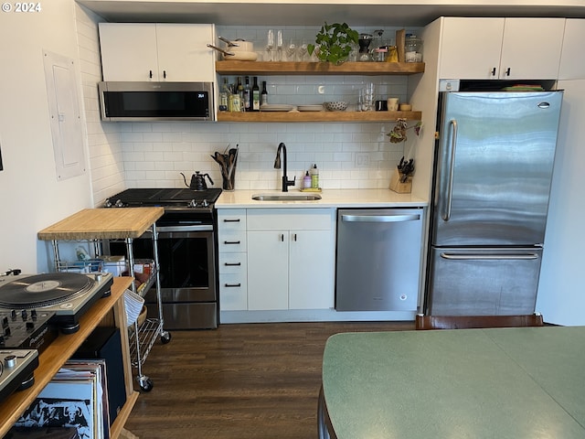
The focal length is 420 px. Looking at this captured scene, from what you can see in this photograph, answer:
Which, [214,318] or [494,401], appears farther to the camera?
[214,318]

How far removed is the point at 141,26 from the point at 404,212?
2256mm

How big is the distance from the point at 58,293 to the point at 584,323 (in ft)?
11.0

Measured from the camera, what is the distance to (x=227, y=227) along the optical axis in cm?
298

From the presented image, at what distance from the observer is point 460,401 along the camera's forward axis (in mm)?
1086

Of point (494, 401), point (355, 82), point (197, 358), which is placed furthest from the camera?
point (355, 82)

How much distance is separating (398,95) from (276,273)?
176 cm

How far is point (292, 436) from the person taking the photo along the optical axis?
80.2 inches

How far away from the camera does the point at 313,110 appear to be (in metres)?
3.23

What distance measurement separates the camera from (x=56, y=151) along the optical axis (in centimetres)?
234

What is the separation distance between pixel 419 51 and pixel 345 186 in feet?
3.87

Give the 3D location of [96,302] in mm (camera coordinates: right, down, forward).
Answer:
(-749, 316, 1604)

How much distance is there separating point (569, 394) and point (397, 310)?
6.81ft

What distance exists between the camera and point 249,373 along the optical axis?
2.55 meters

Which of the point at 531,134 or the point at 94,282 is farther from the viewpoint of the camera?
the point at 531,134

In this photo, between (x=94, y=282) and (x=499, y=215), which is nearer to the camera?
(x=94, y=282)

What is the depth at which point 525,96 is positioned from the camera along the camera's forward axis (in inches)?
107

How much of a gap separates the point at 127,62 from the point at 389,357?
269cm

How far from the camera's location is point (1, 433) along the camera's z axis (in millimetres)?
941

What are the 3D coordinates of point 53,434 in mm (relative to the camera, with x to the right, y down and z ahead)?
(-776, 698, 1361)

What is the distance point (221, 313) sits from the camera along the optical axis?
317 cm

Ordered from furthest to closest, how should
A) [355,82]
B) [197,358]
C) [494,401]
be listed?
[355,82] → [197,358] → [494,401]

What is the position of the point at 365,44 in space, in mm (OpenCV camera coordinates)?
(542, -1305, 3127)
